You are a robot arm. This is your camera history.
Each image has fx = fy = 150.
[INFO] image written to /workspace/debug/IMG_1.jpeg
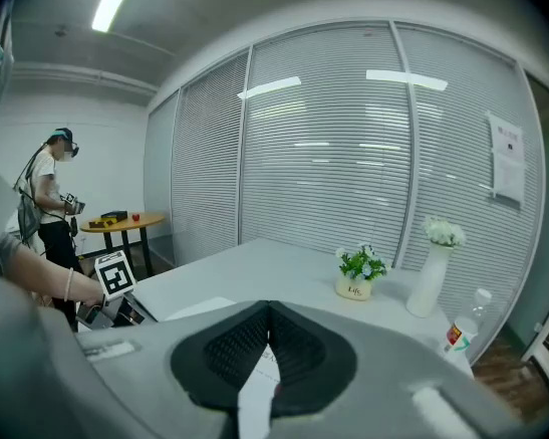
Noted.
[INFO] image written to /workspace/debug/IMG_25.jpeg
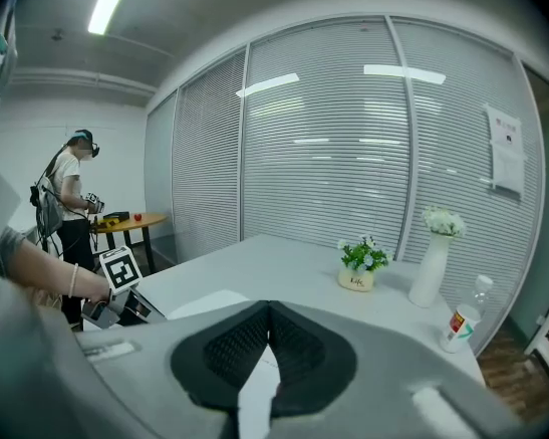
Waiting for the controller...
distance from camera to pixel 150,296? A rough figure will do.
34 cm.
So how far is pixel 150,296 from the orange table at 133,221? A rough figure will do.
147 cm.
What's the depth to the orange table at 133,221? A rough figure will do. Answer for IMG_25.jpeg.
126 cm.
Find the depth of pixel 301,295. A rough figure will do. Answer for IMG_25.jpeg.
43 cm.
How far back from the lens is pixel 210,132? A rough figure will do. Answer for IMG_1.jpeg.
124 cm.
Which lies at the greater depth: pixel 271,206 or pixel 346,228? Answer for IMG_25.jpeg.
Pixel 271,206.
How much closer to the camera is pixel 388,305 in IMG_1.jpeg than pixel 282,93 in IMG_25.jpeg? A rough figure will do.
49 cm.
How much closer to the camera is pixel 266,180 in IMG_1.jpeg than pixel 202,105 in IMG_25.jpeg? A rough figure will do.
21 cm.
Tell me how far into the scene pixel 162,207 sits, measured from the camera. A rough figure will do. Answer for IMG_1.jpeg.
184 cm.
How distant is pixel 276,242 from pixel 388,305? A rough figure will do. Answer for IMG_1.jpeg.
74 cm.
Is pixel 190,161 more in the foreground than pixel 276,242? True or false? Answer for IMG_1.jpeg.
False.
